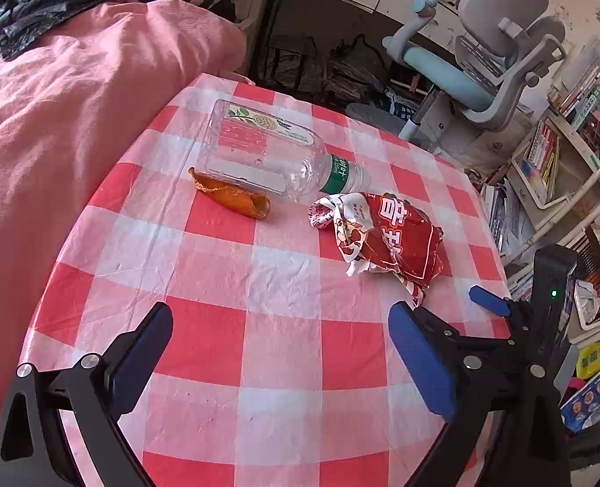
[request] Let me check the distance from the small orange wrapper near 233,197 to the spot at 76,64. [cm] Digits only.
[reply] 27.5
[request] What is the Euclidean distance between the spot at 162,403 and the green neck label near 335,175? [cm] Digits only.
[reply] 22.2
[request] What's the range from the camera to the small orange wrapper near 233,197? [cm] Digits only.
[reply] 21.1
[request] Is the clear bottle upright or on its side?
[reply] On its side
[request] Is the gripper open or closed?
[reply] The gripper is open, with its fingers wide apart.
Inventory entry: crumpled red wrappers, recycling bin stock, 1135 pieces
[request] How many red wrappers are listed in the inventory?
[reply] 1135 pieces
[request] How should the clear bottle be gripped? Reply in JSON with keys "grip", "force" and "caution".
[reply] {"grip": "across the body", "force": "gentle", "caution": "thin plastic may crush or roll"}
